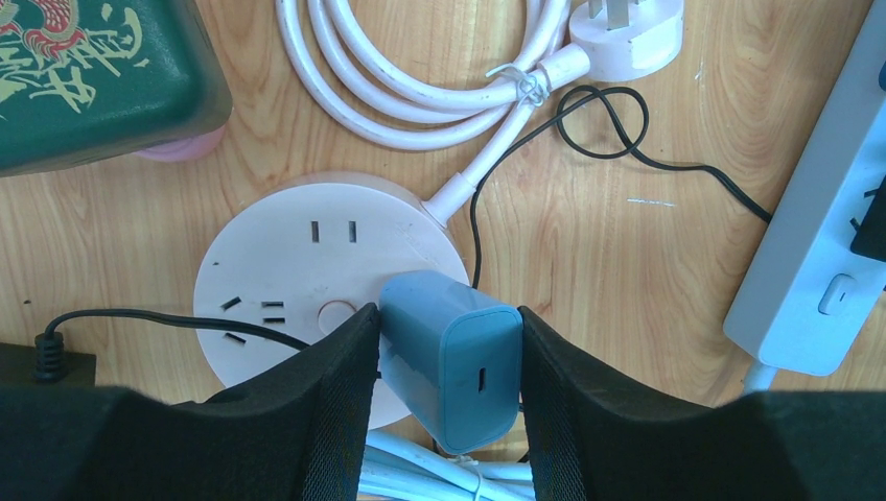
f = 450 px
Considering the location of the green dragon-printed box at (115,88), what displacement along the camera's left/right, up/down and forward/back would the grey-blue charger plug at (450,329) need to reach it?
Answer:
6.3 cm left; 5.0 cm up; 2.9 cm back.
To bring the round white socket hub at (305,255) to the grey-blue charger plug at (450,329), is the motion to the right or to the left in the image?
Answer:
Right.
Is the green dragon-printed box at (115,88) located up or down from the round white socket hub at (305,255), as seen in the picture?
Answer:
Up.
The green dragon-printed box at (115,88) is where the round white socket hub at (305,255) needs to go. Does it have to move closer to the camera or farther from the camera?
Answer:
Closer.
